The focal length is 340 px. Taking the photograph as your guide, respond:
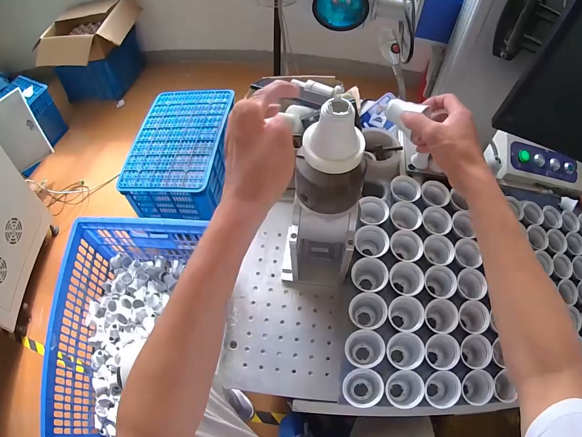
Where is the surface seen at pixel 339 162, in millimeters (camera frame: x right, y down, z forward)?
(45, -53, 315)

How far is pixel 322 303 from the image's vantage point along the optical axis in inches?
20.23

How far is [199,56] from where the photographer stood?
225.7cm

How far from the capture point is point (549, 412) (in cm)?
19.2

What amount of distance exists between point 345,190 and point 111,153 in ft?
6.491

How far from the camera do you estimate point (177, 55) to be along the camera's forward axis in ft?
7.542

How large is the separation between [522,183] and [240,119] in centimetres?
68.8

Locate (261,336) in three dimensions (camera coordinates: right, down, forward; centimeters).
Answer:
(-4.9, 17.7, 49.0)

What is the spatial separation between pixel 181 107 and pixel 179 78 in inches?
41.70

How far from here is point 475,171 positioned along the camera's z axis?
31.6 cm

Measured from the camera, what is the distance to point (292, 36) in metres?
1.559

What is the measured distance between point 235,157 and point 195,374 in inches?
7.03

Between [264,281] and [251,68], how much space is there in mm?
2062

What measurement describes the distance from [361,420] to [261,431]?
720mm

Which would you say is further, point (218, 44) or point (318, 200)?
point (218, 44)

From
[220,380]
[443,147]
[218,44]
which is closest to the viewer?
[443,147]

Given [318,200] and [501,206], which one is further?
[318,200]

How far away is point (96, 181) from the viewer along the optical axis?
175.0 cm

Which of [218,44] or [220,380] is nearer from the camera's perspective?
[220,380]

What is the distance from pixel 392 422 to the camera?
1.752 feet

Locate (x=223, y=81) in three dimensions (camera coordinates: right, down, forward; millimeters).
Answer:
(-543, -1024, 2365)

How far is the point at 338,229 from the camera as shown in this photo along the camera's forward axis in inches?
16.23

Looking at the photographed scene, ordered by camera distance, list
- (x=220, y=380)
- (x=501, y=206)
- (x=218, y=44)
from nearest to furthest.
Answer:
(x=501, y=206), (x=220, y=380), (x=218, y=44)
